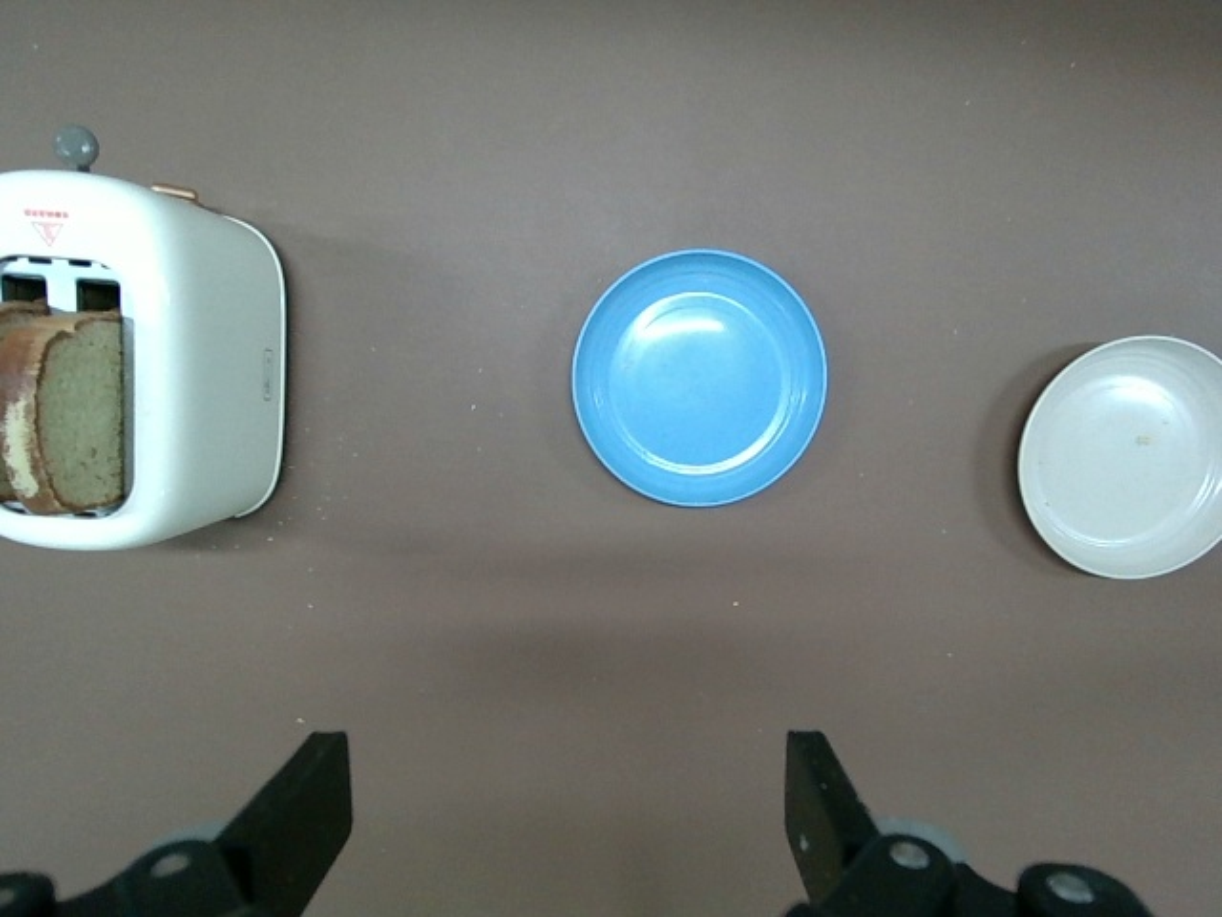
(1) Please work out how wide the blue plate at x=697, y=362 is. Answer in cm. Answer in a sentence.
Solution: In reality, the blue plate at x=697, y=362 is 19.8 cm wide.
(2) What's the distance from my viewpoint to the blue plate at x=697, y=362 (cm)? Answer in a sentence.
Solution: The blue plate at x=697, y=362 sits 59.0 cm from the camera.
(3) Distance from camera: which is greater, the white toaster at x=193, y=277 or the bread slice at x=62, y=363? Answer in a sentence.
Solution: Comparing the white toaster at x=193, y=277 with the bread slice at x=62, y=363, the object at greater depth is the white toaster.
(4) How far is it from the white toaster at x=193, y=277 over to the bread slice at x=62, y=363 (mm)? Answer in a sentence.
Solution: The real-world distance between the white toaster at x=193, y=277 and the bread slice at x=62, y=363 is approximately 97 mm.
